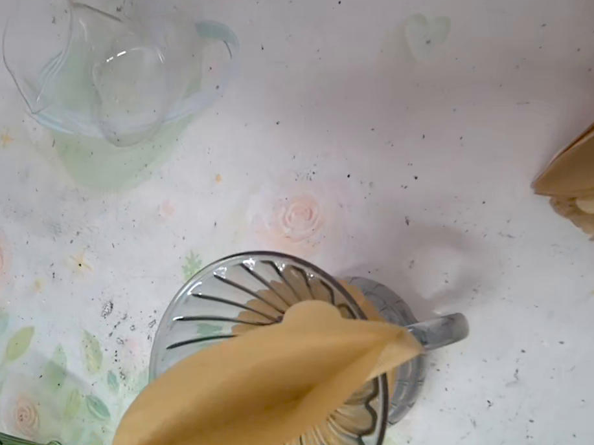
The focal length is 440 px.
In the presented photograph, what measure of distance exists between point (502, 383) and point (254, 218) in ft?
0.75

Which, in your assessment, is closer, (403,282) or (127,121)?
(403,282)

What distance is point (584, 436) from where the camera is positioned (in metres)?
0.28

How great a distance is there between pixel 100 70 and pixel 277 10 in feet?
0.67

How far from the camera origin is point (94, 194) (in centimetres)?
45.7

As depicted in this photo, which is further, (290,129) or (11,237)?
(11,237)

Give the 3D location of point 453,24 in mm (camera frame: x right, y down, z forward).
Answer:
(115, -133, 358)

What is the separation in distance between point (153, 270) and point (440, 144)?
0.897 feet

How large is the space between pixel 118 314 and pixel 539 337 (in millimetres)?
366

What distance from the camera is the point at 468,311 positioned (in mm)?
314

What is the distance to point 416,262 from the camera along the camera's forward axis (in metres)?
0.33

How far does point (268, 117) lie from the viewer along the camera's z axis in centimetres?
40.0

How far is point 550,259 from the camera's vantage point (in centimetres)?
30.4

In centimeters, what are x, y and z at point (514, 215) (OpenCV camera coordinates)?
(15.0, -0.2, 31.7)

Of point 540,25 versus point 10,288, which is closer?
point 540,25

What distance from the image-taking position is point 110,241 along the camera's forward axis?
1.440ft

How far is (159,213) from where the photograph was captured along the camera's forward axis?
0.42 m

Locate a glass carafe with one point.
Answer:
[122, 74]
